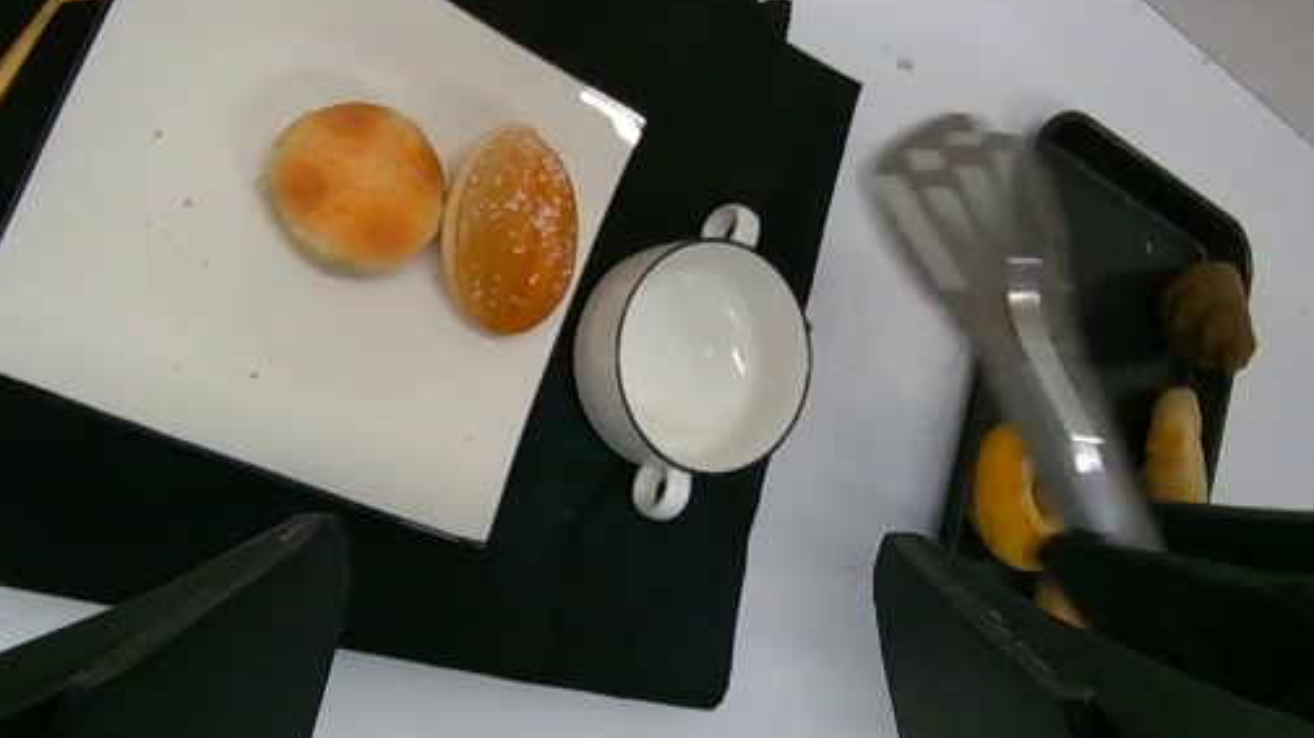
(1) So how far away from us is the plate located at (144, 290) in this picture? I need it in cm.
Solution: ~38.3 cm.
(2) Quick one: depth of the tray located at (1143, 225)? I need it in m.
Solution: ~0.702 m.
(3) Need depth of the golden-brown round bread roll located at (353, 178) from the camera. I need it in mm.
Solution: ~387 mm.
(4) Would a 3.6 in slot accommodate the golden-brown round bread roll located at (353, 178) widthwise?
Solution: Yes.
